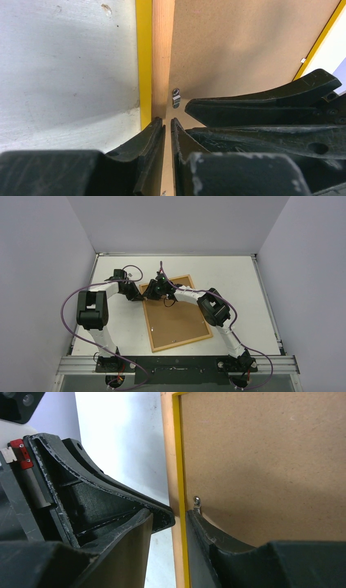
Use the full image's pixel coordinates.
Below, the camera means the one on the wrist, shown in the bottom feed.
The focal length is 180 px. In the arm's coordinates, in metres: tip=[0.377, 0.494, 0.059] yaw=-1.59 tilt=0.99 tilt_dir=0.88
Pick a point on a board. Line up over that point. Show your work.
Board: at (265, 461)
Spot straight below the gripper: (191, 503)
Error right in the picture ~ 0.060 m
Error up in the picture ~ 0.046 m
Picture right, in the arm's axes = (cos(yaw), sin(yaw)) = (cos(-1.59), sin(-1.59)) = (-0.019, -1.000)
Picture up, in the arm's axes = (-sin(yaw), cos(yaw)) = (1.000, -0.019)
Move = error right * picture right + error up * picture up = 0.060 * (-0.019, -1.000) + 0.046 * (1.000, -0.019) = (0.045, -0.061) m
Target = tip + move = (0.377, 0.494) + (0.045, -0.061) = (0.422, 0.433) m
Length of the move = sqrt(0.045**2 + (-0.061)**2) = 0.076 m
Lined up before moving (within 0.02 m)? 0.076 >= 0.02, so no
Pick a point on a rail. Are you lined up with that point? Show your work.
Rail: at (168, 453)
Spot straight below the gripper: (191, 503)
Error right in the picture ~ -0.022 m
Error up in the picture ~ 0.045 m
Picture right, in the arm's axes = (cos(yaw), sin(yaw)) = (cos(-1.59), sin(-1.59)) = (-0.019, -1.000)
Picture up, in the arm's axes = (-sin(yaw), cos(yaw)) = (1.000, -0.019)
Move = error right * picture right + error up * picture up = -0.022 * (-0.019, -1.000) + 0.045 * (1.000, -0.019) = (0.045, 0.021) m
Target = tip + move = (0.377, 0.494) + (0.045, 0.021) = (0.422, 0.515) m
Length of the move = sqrt(0.045**2 + 0.021**2) = 0.050 m
Lined up (within 0.02 m)? 0.050 >= 0.02, so no
